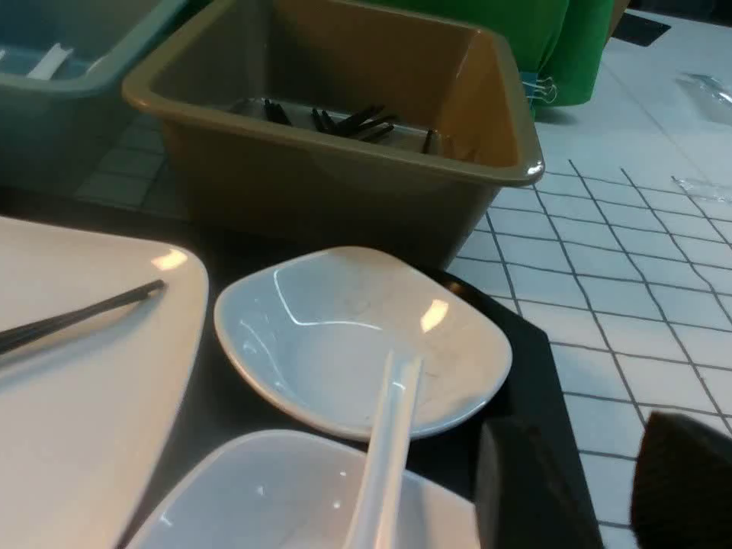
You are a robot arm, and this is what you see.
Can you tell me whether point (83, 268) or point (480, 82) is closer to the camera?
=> Point (83, 268).
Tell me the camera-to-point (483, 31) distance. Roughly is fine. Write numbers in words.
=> Twenty-three inches.
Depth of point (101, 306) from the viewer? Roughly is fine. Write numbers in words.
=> Thirteen inches.
